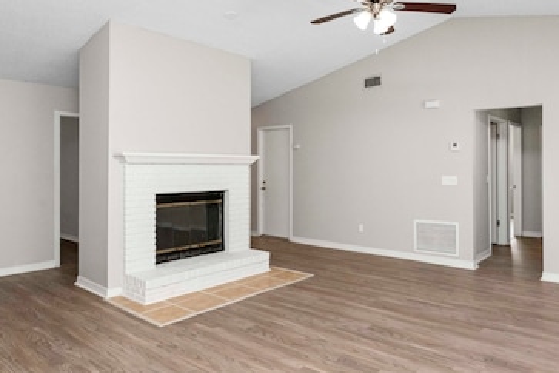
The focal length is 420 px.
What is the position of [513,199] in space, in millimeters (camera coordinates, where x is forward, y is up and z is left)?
(7347, -253, -4420)

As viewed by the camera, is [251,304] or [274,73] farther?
[274,73]

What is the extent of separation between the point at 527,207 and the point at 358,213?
3.50 metres

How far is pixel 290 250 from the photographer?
6.68m

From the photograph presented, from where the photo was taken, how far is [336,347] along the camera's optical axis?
314 cm

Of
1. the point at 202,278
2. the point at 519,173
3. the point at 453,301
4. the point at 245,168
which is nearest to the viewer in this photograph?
the point at 453,301

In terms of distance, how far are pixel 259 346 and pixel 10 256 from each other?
162 inches

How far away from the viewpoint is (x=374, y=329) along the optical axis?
3.45 metres

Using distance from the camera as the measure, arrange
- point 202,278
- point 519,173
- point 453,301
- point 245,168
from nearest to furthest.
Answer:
1. point 453,301
2. point 202,278
3. point 245,168
4. point 519,173

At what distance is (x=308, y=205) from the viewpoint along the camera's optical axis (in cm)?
716

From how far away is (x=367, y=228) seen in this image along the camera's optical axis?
633cm

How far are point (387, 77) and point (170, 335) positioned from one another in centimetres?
439

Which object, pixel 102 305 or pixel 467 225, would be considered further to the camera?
pixel 467 225

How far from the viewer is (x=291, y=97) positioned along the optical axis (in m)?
7.37

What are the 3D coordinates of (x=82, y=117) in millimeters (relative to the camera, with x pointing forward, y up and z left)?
(5130, 798, 2168)

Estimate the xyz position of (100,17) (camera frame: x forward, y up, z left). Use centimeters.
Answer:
(438, 168, 172)

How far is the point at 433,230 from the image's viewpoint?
5579 millimetres

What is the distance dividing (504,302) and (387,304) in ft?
3.76

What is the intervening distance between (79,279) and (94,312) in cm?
116

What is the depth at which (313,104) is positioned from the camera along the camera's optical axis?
22.9 feet

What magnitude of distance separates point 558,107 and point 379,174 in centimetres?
257

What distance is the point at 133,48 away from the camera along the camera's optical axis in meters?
4.60

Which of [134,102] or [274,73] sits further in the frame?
[274,73]
